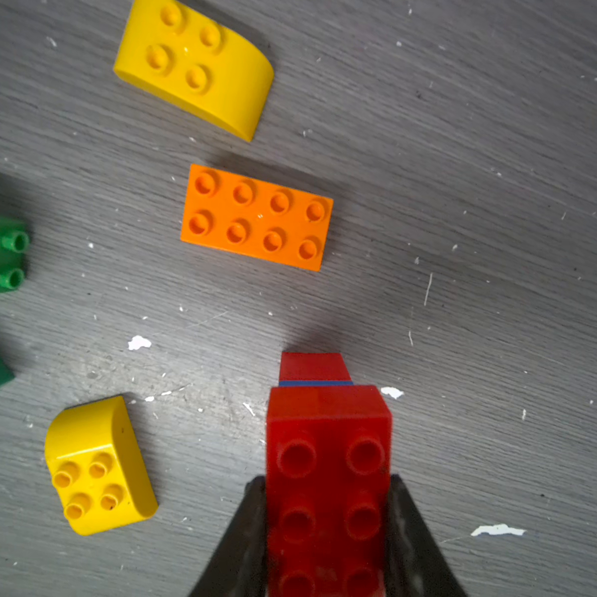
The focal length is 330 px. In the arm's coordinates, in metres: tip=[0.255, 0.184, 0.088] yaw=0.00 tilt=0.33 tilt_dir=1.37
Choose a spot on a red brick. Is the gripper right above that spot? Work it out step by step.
Red brick: pixel (327, 429)
Where the gripper would land: (331, 492)
Offset right in the image ≈ -0.002 m
Offset up in the image ≈ 0.023 m
Image right, in the arm's axes = (cos(yaw), sin(yaw)) = (cos(0.00), sin(0.00)) = (1.000, 0.000)
Image up, in the arm's axes = (-sin(yaw), cos(yaw)) = (0.000, 1.000)
Move = offset right × image right + offset up × image up = -0.002 × (1.000, 0.000) + 0.023 × (0.000, 1.000) = (-0.002, 0.023) m
Target = tip + move = (0.255, 0.184) + (-0.002, 0.023) = (0.253, 0.207) m
Length of the move = √((-0.002)² + 0.023²) = 0.023 m
Lined up (within 0.02 m)? 0.023 ≥ 0.02, so no
